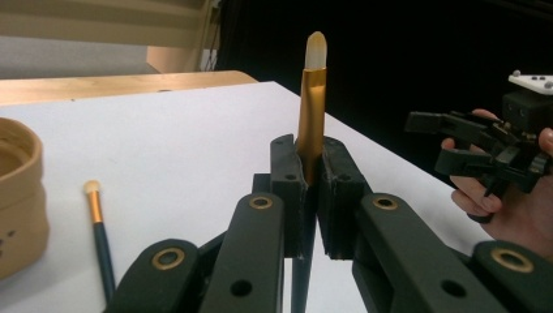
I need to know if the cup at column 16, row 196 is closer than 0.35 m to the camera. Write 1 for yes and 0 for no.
1

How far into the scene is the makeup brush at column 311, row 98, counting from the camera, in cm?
8.9 cm

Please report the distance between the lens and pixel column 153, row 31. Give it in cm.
152.6 cm

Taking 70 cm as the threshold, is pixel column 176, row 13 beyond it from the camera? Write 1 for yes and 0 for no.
1

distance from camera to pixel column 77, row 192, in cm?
22.9 cm

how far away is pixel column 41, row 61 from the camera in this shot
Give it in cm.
168.6 cm

